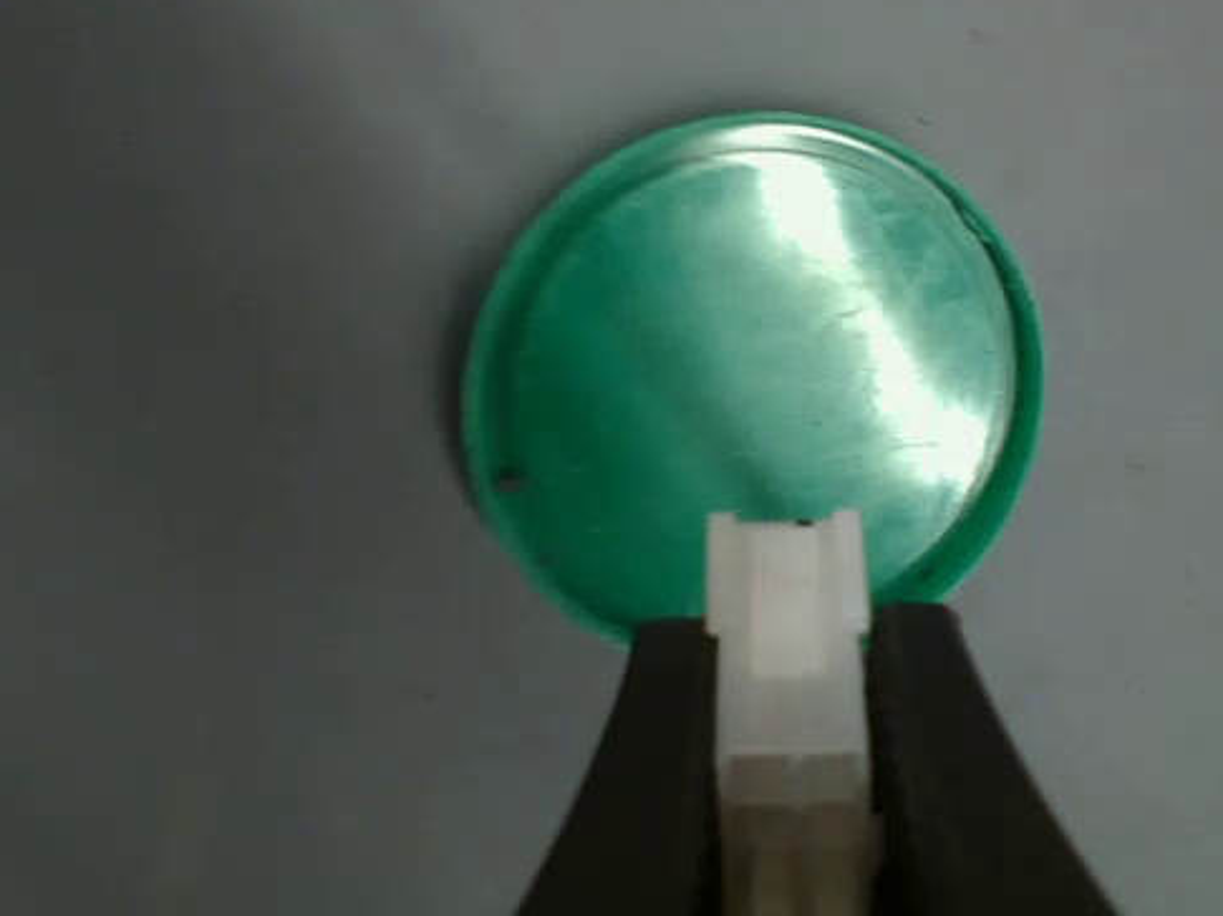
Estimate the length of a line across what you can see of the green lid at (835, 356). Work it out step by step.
Real span ~ 8.6 cm
Edge pixels: (464, 403), (1037, 331)
Span in pixels = sqrt((1037 - 464)**2 + (403 - 331)**2) = 578 px
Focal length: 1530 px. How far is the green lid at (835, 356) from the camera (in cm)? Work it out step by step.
Distance from the camera = focal length * real span / span in pixels = 1530 * 8.6 / 578 = 22.8 cm
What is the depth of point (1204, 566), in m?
0.249
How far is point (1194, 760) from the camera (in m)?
0.258
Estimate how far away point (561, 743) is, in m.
0.240
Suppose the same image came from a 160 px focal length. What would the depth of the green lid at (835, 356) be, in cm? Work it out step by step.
Distance from the camera = focal length * real span / span in pixels = 160 * 8.6 / 578 = 2.4 cm
